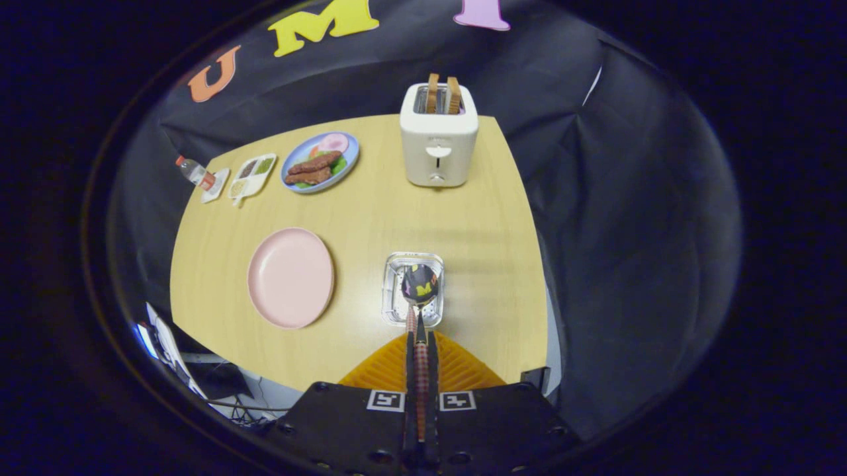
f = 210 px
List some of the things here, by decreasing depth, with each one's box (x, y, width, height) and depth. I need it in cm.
1. blue plate: [281, 132, 78, 62], 43.3 cm
2. cooked meat: [287, 151, 54, 24], 39.5 cm
3. cooked meat: [285, 167, 47, 18], 38.6 cm
4. pink plate: [247, 227, 87, 102], 33.8 cm
5. white toaster: [400, 83, 78, 104], 29.1 cm
6. bread slice: [447, 77, 14, 37], 25.8 cm

